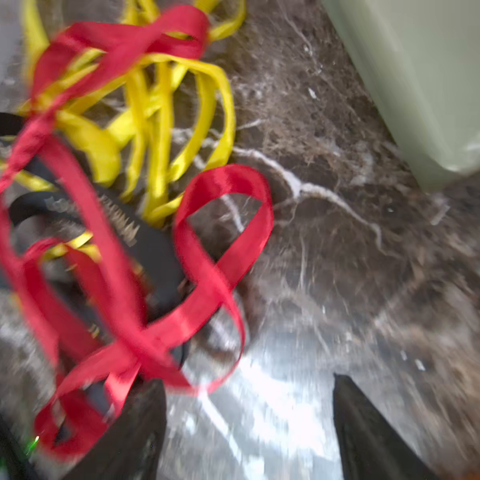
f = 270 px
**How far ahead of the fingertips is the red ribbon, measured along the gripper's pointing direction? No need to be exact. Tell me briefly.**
7 cm forward.

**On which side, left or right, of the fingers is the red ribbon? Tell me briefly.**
left

